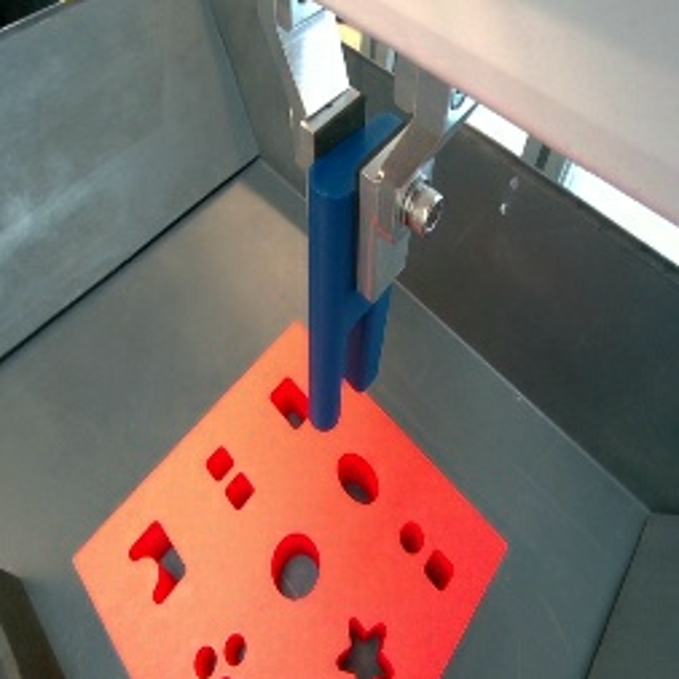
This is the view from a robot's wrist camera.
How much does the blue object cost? Can't tell from the photo.
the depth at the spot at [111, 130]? 44.8 centimetres
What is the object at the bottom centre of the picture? It is a flat red board with holes of various shapes cut through it.
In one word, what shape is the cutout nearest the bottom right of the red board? Star
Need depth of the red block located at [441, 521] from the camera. 32.1 centimetres
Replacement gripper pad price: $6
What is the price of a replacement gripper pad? $6
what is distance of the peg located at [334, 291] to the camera 13.6 centimetres
